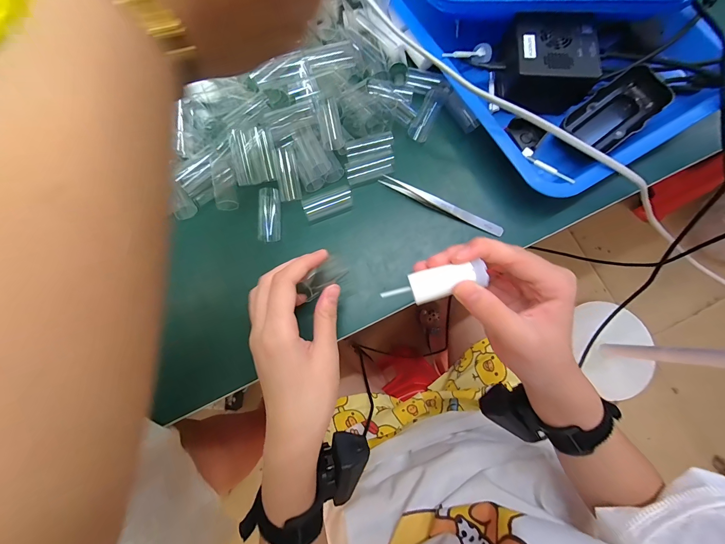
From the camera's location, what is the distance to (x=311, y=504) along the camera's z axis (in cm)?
23.7

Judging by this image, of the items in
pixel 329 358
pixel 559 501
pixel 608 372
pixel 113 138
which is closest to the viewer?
pixel 113 138

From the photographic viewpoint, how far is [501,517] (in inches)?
11.02

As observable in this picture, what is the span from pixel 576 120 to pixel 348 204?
0.815 ft

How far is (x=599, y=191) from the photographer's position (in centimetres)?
29.7

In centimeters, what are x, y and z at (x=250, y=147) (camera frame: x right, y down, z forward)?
(-10.8, -12.0, 29.7)

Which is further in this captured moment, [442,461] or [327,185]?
[442,461]

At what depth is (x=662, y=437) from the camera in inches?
41.77

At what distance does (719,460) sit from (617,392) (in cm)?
37.9

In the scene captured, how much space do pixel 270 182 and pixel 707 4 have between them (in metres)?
0.448

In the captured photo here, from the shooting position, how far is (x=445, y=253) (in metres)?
0.201

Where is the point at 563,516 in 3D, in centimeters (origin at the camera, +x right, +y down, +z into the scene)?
(21.8, 26.5, 33.4)

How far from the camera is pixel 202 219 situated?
294mm

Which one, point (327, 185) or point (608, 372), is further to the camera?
point (608, 372)

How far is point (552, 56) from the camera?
282 millimetres

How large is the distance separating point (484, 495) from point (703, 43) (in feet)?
1.664

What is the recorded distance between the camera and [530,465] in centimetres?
37.1

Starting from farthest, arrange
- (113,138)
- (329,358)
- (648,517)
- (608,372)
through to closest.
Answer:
(608,372) > (648,517) > (329,358) > (113,138)

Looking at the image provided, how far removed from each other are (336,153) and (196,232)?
0.155m

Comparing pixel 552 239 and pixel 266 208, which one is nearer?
pixel 266 208

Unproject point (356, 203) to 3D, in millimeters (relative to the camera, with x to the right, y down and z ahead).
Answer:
(-7, -69, 312)

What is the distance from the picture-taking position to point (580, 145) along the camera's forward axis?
10.85 inches

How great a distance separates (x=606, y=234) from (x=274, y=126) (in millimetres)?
1204
